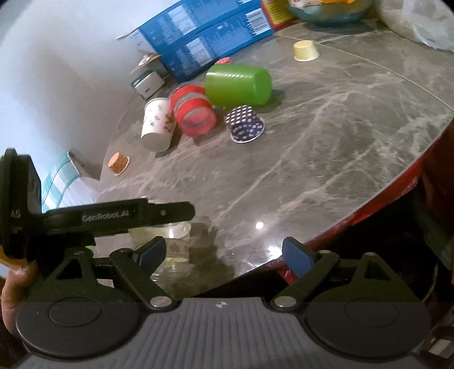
**Question:** Depth to the small yellow cup @ <305, 51>, please. Answer in cm. Round it. Answer in JSON.
**Answer:** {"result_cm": 30}

**Question:** Quick check: width of the dark dotted paper cup @ <246, 127>? Answer in cm. Round it. Answer in JSON.
**Answer:** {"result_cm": 4}

**Question:** The white paper cup @ <158, 128> — depth? Answer in cm. Round it. Answer in JSON.
**Answer:** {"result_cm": 33}

